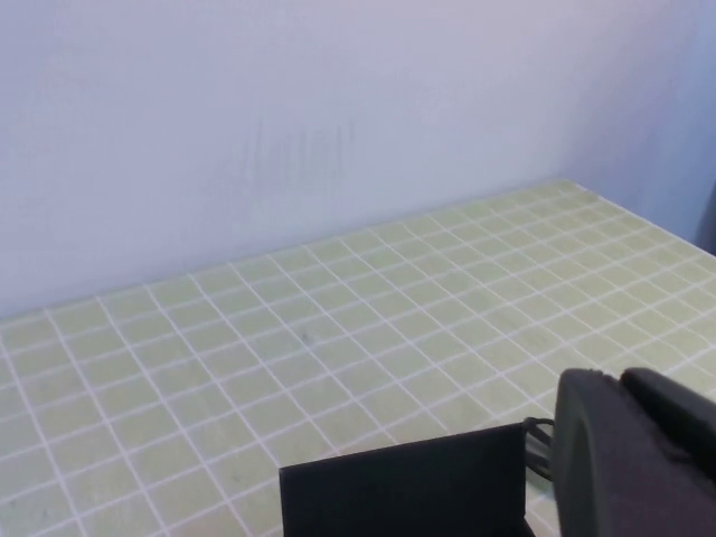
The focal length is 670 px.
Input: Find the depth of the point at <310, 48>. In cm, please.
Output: 72 centimeters.
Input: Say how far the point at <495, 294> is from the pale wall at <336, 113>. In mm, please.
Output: 282 millimeters.
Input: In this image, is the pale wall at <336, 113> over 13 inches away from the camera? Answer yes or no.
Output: Yes.
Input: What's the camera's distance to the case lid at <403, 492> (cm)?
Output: 43 centimeters.
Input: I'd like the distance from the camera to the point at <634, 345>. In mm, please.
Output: 730 millimeters.
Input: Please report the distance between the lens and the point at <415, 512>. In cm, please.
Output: 44 centimeters.
